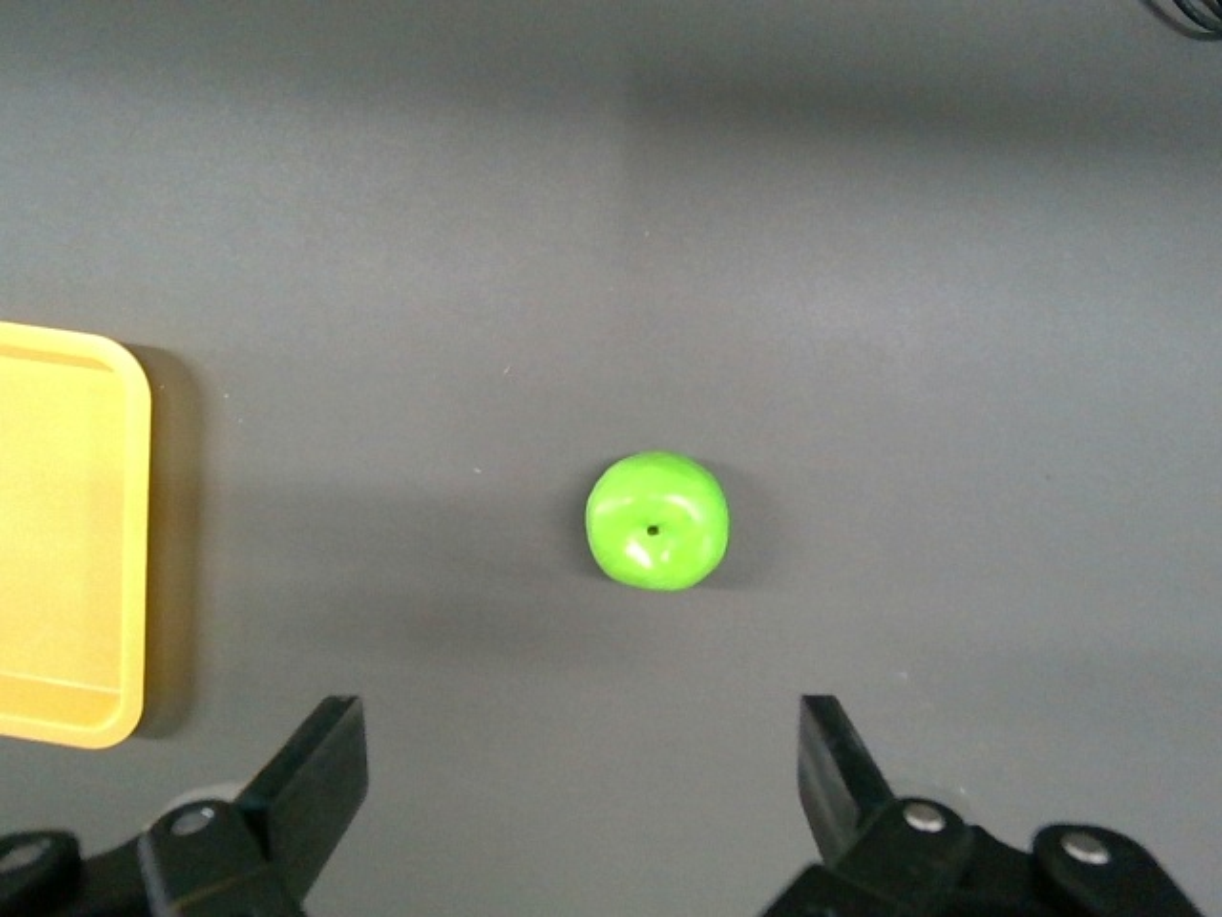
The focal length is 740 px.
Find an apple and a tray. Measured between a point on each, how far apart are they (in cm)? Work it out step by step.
Apple: pixel (655, 507), depth ≈ 37.7 cm
Tray: pixel (73, 390), depth ≈ 45.9 cm
Gap in the image plane ≈ 36.7 cm
Depth gap = 45.9 - 37.7 = 8.2 cm
Straight-line distance = sqrt(gap in the image plane^2 + depth gap^2) = sqrt(36.7^2 + 8.2^2) = 37.6 cm
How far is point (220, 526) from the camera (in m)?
0.471
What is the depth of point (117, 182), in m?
0.443
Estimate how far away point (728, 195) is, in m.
0.420
